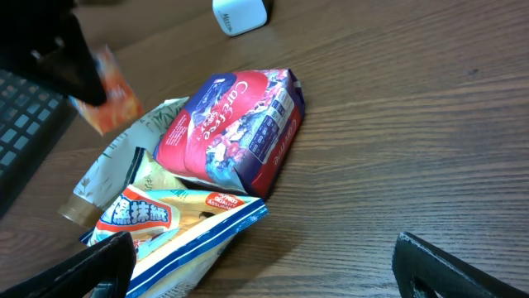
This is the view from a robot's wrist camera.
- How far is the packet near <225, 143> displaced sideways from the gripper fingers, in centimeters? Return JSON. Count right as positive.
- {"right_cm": -3.3}
